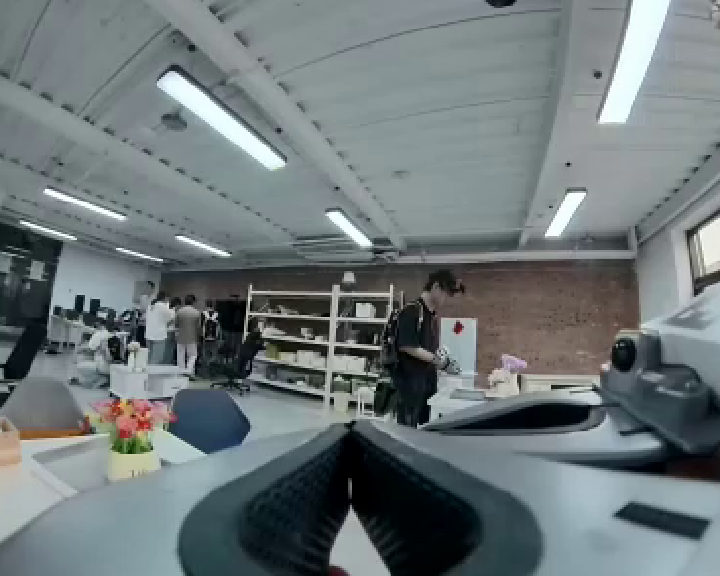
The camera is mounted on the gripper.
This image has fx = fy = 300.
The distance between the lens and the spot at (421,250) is 5.22 metres.
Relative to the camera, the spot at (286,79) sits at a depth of 1.93 metres.
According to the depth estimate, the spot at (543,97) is 1.86 metres from the camera.
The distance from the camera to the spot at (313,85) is 1.99 metres.
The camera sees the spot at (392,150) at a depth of 2.80 metres.
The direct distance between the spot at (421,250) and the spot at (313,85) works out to 3.64 metres.
